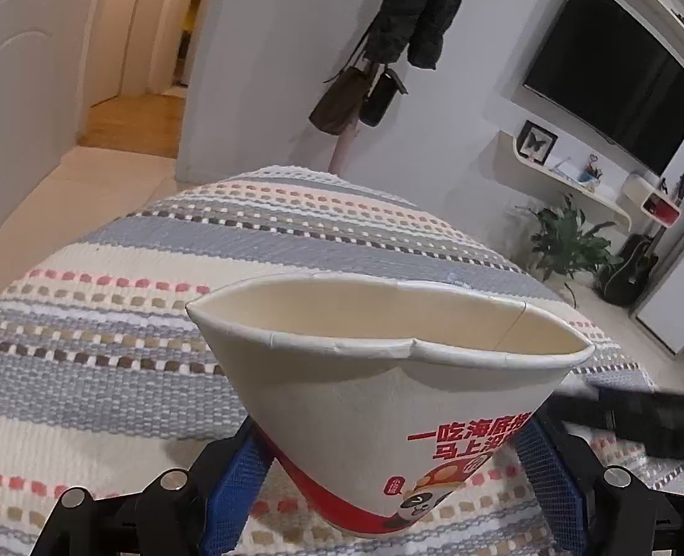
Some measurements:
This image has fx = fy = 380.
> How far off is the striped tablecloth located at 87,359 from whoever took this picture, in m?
0.157
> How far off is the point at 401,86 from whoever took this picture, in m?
1.227
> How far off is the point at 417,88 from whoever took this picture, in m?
1.433
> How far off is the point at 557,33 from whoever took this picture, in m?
1.168
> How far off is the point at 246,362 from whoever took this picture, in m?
0.074
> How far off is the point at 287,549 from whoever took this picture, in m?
0.125
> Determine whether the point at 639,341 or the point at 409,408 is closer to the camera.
point at 409,408
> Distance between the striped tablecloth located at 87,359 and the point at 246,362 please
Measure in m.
0.139
